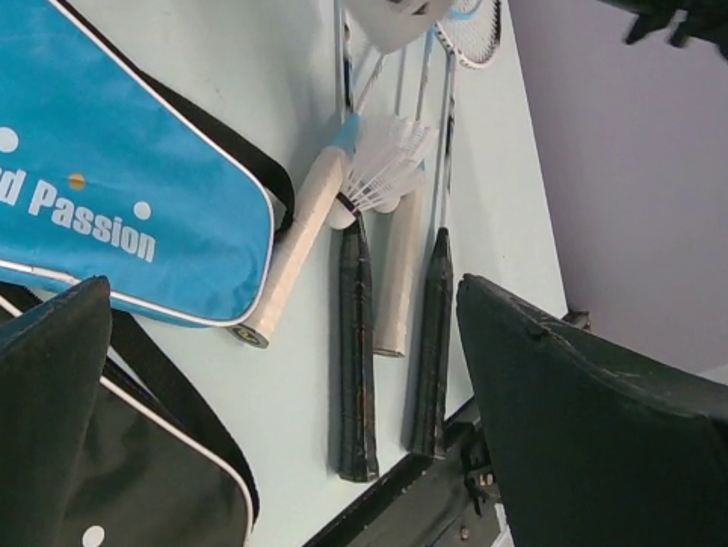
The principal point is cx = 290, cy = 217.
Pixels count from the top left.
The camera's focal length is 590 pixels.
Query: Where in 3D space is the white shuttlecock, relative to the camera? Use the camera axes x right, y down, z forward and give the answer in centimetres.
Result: (7.3, -3.6, 46.0)
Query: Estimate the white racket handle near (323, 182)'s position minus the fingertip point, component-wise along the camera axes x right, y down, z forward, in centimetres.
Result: (2.6, -4.4, 28.0)
